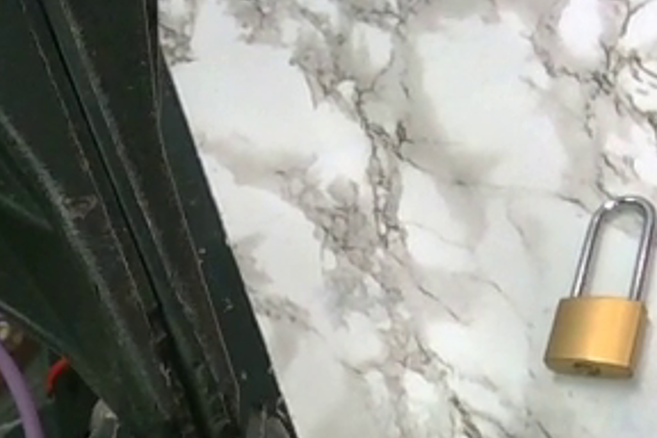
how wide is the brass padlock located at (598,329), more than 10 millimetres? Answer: yes
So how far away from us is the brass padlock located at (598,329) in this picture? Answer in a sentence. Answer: The depth is 308 millimetres.
